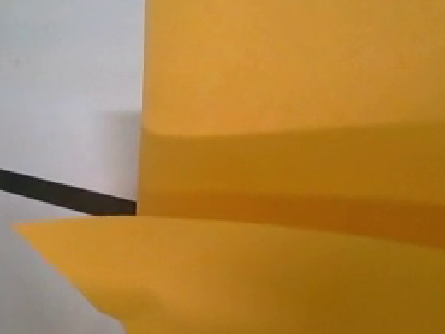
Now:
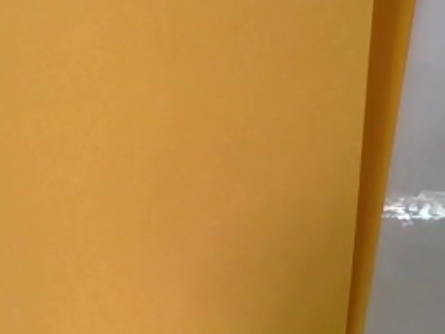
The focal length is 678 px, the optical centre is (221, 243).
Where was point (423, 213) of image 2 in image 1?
out of view
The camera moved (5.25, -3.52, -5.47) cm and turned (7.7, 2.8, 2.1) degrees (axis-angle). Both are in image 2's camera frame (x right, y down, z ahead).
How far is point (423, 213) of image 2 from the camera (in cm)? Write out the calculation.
In image 1: out of view, so can't triangulate
Estimated depth ≈ 7.6 cm
